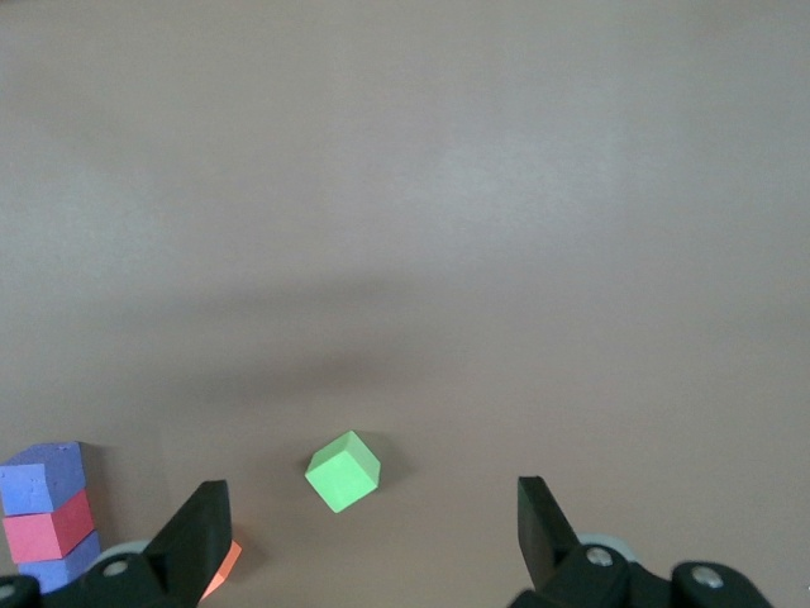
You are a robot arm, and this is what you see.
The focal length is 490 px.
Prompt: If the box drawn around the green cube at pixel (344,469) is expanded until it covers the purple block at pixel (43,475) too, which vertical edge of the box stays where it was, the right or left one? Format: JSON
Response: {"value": "right"}

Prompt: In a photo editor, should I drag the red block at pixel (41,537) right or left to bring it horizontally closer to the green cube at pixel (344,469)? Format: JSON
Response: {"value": "right"}

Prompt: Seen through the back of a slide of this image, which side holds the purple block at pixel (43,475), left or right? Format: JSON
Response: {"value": "right"}

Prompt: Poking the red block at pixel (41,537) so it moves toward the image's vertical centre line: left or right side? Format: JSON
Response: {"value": "left"}

